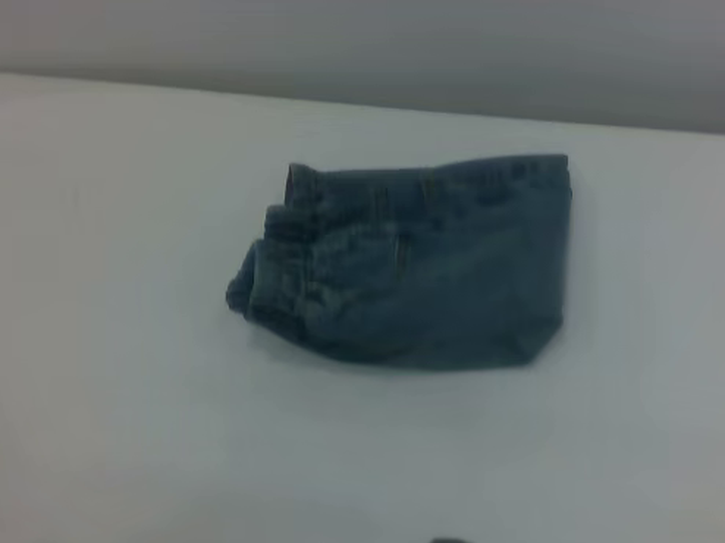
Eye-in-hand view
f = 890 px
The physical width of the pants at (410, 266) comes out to 25.6 cm.
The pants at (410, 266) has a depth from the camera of 70.5 cm.
